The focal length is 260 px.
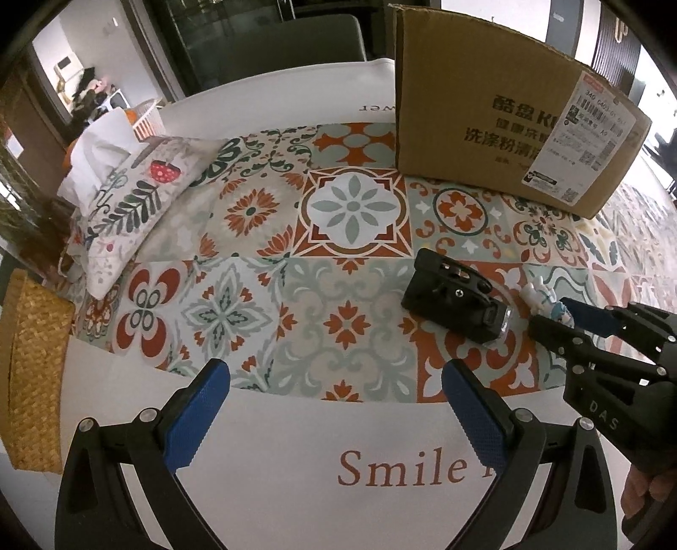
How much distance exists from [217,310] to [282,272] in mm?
59

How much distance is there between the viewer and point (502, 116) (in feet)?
0.426

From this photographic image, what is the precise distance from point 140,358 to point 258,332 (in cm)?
12.2

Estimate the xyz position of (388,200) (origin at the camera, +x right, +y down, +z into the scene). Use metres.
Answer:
(0.045, -0.074, 0.210)

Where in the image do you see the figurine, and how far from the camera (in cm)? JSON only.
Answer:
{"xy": [540, 296], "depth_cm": 14.1}

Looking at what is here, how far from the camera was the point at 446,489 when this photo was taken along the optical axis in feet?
0.382

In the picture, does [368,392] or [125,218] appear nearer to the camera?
[368,392]

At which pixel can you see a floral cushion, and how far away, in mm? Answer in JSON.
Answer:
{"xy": [127, 199], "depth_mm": 192}

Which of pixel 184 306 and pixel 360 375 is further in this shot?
pixel 184 306

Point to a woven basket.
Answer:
(30, 381)

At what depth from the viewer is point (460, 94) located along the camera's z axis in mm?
127

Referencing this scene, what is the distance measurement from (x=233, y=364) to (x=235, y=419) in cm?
4.0

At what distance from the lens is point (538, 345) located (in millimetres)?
145

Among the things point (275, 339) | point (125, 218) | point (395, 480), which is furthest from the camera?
point (125, 218)

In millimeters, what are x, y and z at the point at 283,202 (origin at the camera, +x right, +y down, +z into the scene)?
(-47, -77, 222)

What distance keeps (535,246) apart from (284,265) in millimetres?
213

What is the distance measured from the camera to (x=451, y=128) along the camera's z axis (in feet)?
0.514

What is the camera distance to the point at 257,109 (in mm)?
323

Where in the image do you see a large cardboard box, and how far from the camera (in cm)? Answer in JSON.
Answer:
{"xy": [487, 119], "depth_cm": 13.7}

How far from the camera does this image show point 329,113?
28.7 cm

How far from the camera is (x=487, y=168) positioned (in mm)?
179

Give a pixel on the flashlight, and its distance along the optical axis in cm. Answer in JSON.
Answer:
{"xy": [457, 296], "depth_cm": 13.7}
